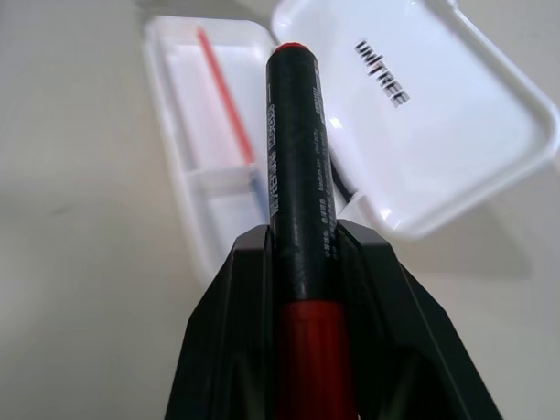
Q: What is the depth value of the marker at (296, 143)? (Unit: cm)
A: Around 10.1 cm
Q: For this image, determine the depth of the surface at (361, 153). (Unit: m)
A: Around 0.225 m
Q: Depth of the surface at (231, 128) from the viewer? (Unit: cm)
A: Around 23.0 cm
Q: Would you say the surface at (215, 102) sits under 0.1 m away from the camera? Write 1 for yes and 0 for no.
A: 0
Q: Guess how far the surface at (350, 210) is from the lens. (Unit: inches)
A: Around 8.6 in
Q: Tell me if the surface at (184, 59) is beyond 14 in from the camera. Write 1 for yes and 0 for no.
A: 0
